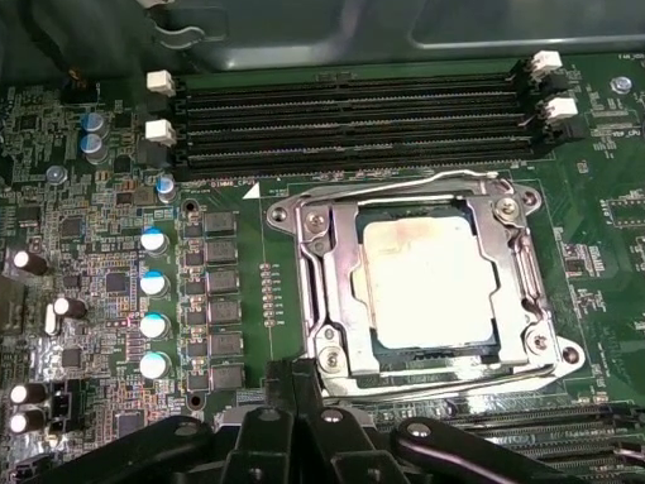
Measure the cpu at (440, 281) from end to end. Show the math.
Real span ~ 4.9 cm
Endpoints: (352, 287), (495, 278)
Apparent span = sqrt((495 - 352)**2 + (287 - 278)**2) = 143 px
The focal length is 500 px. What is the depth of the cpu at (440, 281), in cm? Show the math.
Depth = focal length * real span / apparent span = 500 * 4.9 / 143 = 17.1 cm
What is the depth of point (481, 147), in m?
0.192
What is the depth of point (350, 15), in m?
0.185
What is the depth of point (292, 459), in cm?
9.9
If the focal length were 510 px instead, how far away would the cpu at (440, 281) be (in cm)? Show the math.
Depth = focal length * real span / apparent span = 510 * 4.9 / 143 = 17.5 cm
